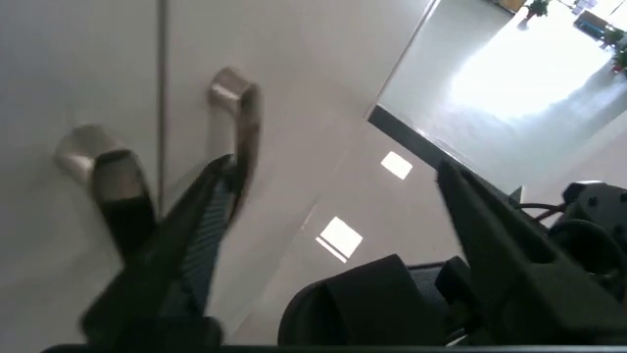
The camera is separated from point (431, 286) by 0.333 m.
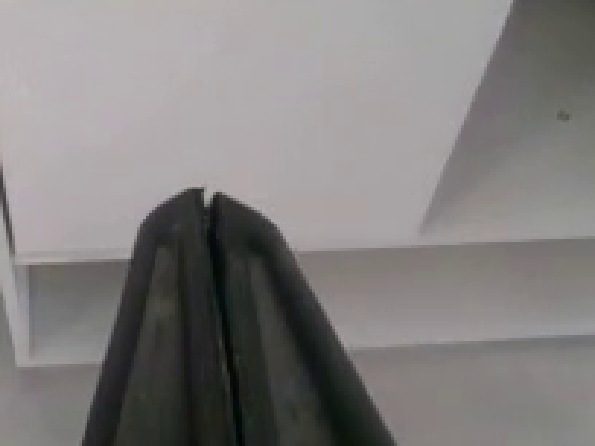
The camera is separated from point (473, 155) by 0.637 m.
